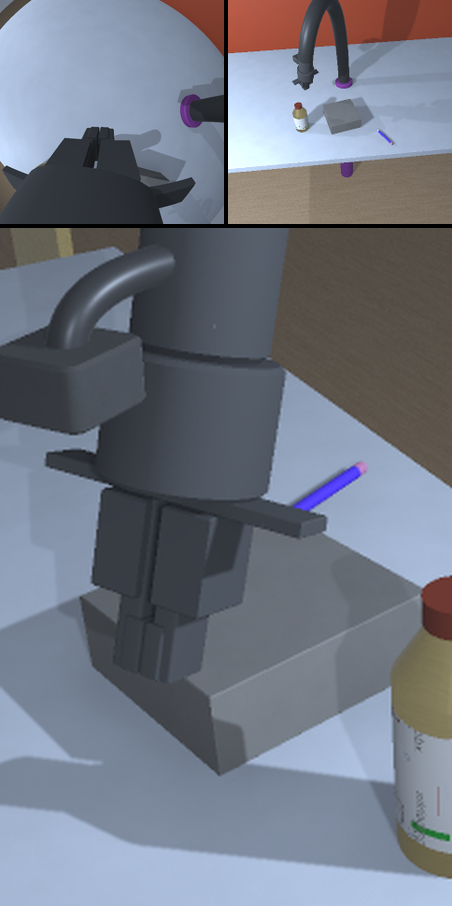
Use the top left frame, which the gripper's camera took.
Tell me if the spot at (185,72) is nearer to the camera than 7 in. Nope
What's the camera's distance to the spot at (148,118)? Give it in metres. 0.244 m
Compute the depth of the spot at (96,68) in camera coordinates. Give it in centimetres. 24.1 cm
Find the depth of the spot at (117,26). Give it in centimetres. 25.5 cm
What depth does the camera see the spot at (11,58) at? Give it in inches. 8.7 in
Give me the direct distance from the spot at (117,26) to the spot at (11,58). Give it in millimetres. 359 mm
